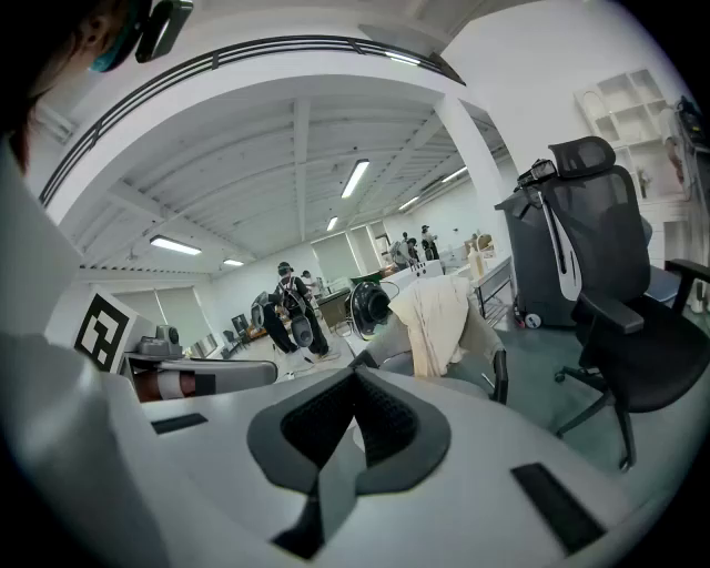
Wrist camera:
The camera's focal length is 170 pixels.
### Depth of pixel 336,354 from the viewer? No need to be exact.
260 cm

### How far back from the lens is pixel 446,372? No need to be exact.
62 cm

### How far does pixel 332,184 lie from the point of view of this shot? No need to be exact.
305 cm

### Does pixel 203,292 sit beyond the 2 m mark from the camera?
Yes

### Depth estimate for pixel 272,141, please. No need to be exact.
140 cm

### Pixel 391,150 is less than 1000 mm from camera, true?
No

